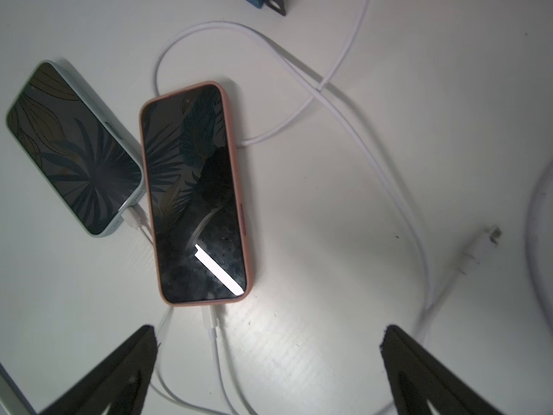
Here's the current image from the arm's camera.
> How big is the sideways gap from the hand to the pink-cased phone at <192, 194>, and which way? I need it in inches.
left: 2.3 in
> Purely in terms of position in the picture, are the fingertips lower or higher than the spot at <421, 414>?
higher
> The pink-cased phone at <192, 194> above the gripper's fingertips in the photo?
yes
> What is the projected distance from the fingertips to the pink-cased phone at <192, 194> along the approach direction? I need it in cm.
9.5 cm
